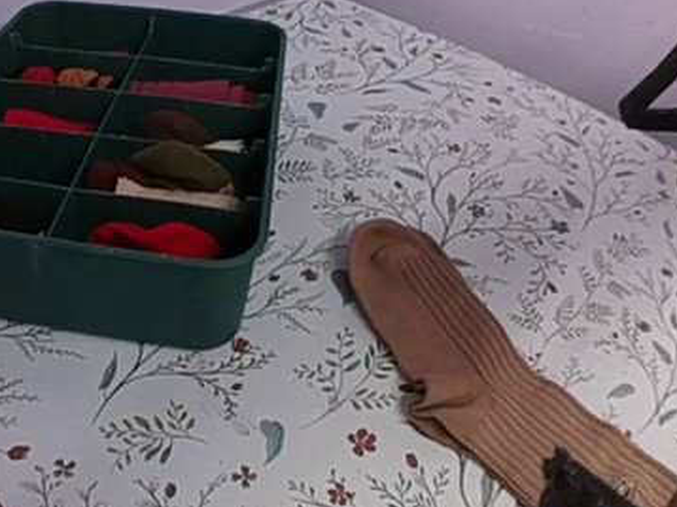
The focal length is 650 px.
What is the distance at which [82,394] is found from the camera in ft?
1.093

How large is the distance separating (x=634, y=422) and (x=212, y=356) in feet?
0.895

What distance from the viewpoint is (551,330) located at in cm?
43.7

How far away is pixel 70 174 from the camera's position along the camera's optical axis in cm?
40.6

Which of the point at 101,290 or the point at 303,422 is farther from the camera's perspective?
the point at 303,422

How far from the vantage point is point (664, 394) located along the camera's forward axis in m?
0.407

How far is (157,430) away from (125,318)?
0.065 m

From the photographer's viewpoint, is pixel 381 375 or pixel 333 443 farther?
pixel 381 375

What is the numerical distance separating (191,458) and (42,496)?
0.080 meters

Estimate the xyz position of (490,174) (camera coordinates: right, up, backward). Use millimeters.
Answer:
(138, 68, -569)

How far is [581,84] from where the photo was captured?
0.771 m

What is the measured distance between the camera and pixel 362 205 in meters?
0.504

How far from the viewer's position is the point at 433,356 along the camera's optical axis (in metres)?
0.392

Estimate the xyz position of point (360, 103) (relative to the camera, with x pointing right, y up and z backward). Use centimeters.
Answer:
(2.2, 14.7, -62.2)

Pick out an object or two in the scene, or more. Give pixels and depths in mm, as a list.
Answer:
- socks (492,367): 391 mm
- tray (74,282): 322 mm

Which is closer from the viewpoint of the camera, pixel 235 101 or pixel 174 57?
pixel 235 101

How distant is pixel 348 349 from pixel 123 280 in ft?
0.477

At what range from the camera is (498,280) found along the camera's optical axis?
46.6cm
